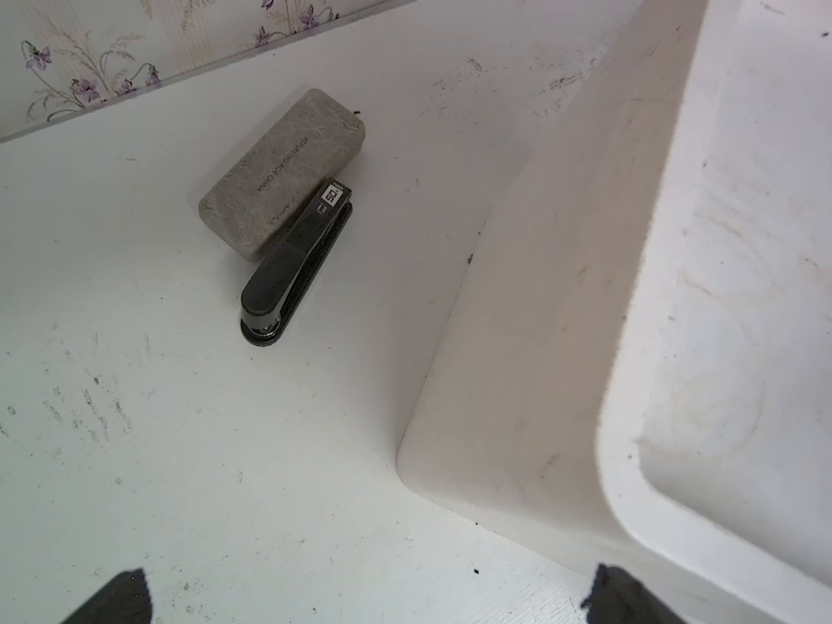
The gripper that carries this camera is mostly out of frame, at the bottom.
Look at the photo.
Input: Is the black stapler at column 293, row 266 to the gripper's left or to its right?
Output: From what I can see, left.
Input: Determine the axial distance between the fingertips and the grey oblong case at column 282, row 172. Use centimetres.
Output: Looks like 35.7cm.
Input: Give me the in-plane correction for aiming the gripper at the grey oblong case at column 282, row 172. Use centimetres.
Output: 7.9cm to the left and 2.8cm up, roughly.
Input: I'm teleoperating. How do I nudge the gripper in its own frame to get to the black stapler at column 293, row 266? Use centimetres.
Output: It's 6.2cm to the left, 2.8cm down and 28.2cm forward in the gripper's frame.
